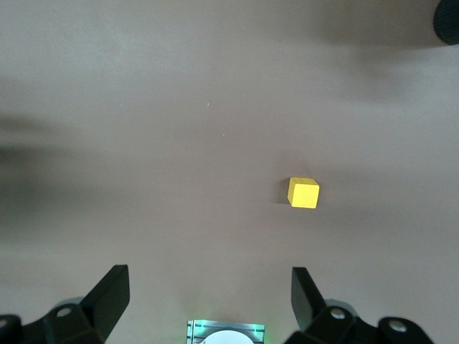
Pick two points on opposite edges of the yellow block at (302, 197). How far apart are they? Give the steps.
True size ≈ 6.3 cm
Endpoints: (301, 208), (304, 178)
Size in the image = √((304 - 301)² + (208 - 178)²) = 30 px
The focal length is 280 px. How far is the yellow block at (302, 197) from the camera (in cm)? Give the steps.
Distance = focal length · true size / size in the image = 280 · 6.3 / 30 = 58.8 cm
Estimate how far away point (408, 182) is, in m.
0.593
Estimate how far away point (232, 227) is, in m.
0.626
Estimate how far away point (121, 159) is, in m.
0.587
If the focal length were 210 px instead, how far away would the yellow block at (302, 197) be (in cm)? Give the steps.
Distance = focal length · true size / size in the image = 210 · 6.3 / 30 = 44.1 cm
